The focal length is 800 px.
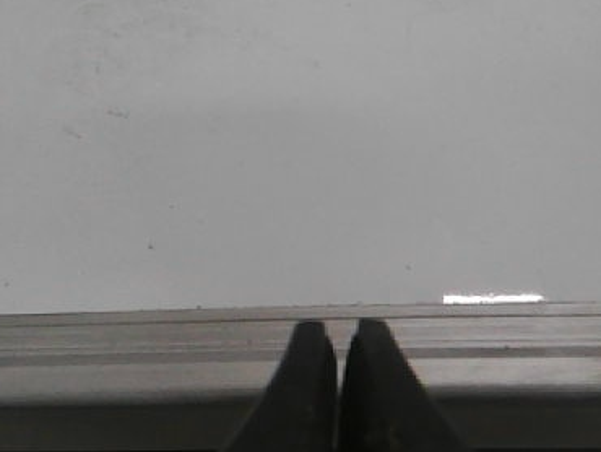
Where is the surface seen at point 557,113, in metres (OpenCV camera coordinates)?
(0.057, -0.025, 0.173)

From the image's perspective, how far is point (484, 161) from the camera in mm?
173

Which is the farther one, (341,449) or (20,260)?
(20,260)

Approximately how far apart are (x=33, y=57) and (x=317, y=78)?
6.5 cm

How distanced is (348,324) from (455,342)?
2.3cm

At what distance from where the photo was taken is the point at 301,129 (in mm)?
174

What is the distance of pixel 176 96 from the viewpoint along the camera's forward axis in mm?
178

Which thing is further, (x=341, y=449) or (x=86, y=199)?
(x=86, y=199)

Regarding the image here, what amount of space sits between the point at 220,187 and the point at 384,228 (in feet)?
0.12

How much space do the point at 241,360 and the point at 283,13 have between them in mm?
76

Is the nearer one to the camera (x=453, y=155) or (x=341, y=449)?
(x=341, y=449)

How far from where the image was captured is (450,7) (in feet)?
0.58

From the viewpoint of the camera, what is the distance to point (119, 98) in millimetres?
179

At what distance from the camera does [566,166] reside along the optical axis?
6.75 inches

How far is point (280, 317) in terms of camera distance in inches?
6.87

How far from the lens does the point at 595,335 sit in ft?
0.54

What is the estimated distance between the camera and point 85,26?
7.11 inches

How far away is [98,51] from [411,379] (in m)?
0.12

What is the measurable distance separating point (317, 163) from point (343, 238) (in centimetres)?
1.7

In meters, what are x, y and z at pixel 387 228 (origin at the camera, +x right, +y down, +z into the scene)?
(0.019, 0.001, 0.172)

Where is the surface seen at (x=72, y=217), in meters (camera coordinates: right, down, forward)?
(-0.050, -0.002, 0.180)
